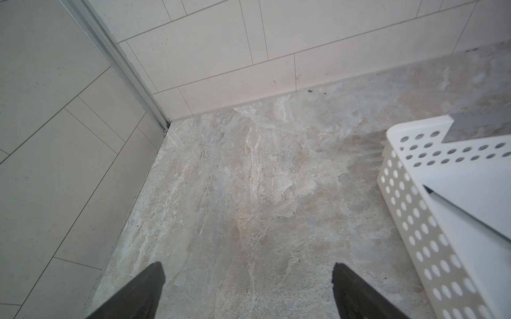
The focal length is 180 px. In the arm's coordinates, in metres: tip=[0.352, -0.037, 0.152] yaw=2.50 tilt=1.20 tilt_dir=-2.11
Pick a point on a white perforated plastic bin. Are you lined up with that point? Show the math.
White perforated plastic bin: pixel (462, 259)
Going straight down, the gripper lands at: (286, 297)
Offset right in the image ≈ 0.136 m
Offset up in the image ≈ 0.009 m
Image right, in the arm's axes = (cos(yaw), sin(yaw)) = (cos(2.50), sin(2.50)) = (-0.801, 0.598)
Image up, in the arm's axes = (-sin(yaw), cos(yaw)) = (-0.598, -0.801)
Move = offset right × image right + offset up × image up = 0.136 × (-0.801, 0.598) + 0.009 × (-0.598, -0.801) = (-0.114, 0.074) m
Goal = tip + move = (0.352, -0.037) + (-0.114, 0.074) = (0.238, 0.037) m
Length of the move = √((-0.114)² + 0.074²) = 0.136 m
Lined up (within 0.02 m)? 0.136 ≥ 0.02, so no
